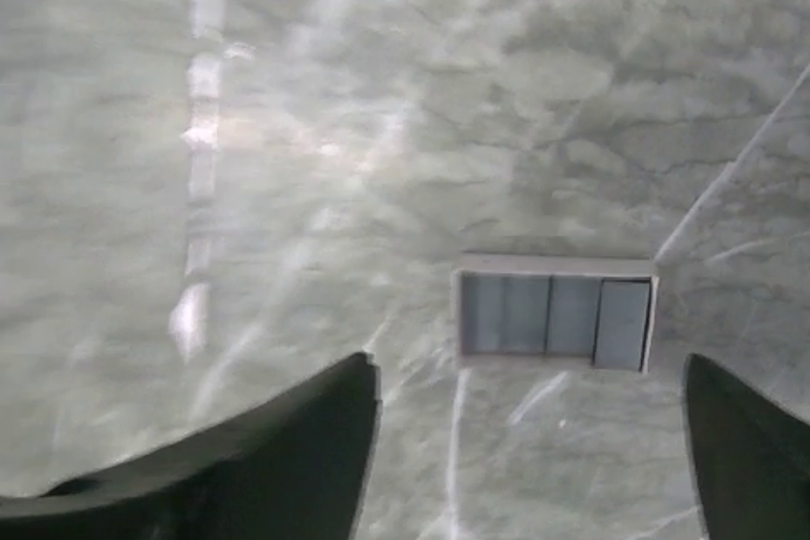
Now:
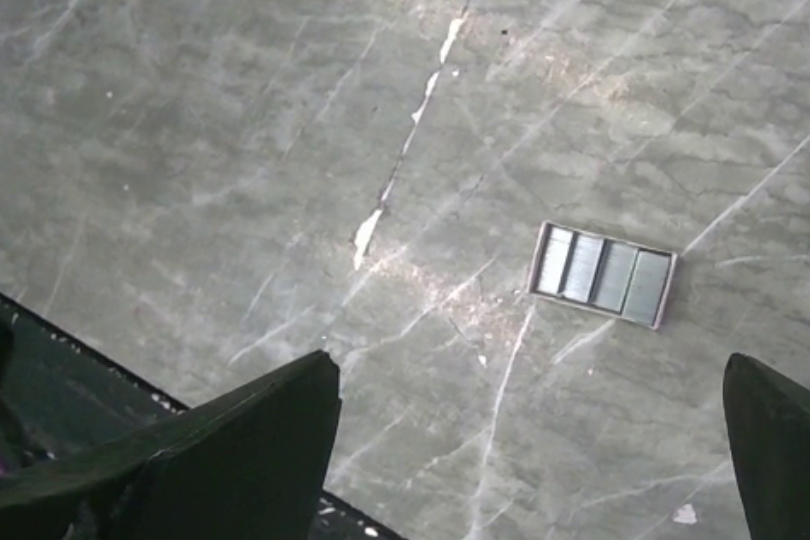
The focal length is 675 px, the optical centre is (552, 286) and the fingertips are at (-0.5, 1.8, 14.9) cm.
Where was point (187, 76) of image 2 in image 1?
out of view
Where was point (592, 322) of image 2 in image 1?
[550, 366]
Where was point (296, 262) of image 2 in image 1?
[97, 377]
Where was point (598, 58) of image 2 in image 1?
out of view
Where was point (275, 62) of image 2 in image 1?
out of view
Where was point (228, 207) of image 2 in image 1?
out of view
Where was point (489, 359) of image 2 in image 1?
[425, 436]
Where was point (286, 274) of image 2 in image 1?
[89, 395]
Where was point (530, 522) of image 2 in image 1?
out of view
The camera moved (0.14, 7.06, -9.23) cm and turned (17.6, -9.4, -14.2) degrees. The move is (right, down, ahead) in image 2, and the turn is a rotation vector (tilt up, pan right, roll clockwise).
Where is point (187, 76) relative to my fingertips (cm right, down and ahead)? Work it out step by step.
Same point in image 1: out of view, so can't triangulate
Depth by eye ≈ 30.6 cm
Right of the camera ≈ -16.8 cm
Down from the camera ≈ -9.7 cm
Offset = (right, down, depth) − fingertips = (-16.8, -9.7, 30.6) − (-0.5, 1.8, 14.9) = (-16.3, -11.5, 15.7) cm
Between the fingers? no
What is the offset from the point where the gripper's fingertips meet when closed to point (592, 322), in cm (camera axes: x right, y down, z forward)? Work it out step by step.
Same point in image 1: (550, 366)
Lens distortion: small
With the camera's turn undone = (550, 366) rotated by (-17.6, 9.4, 14.2) degrees = (617, 603)
Disparity in y = 603 − 322 = 281 px
Pixels from centre = 603 − 286 = 317 px
Depth = (focal length × move down − pixels from centre × move ahead) ÷ disparity = (675 × 7.06 − 317 × (-9.23)) ÷ 281 = (4765.5 − (-2925.91)) ÷ 281 = 7691.41 ÷ 281 = 27.4 cm
Right of the camera = (x − centre x) × depth ÷ focal length = (592 − 552) × 27.4 ÷ 675 = 1.6 cm
Down from the camera = (y − centre y) × depth ÷ focal length = (322 − 286) × 27.4 ÷ 675 = 1.5 cm
Offset = (right, down, depth) − fingertips = (1.6, 1.5, 27.4) − (-0.5, 1.8, 14.9) = (2.1, -0.3, 12.5) cm
Between the fingers? no
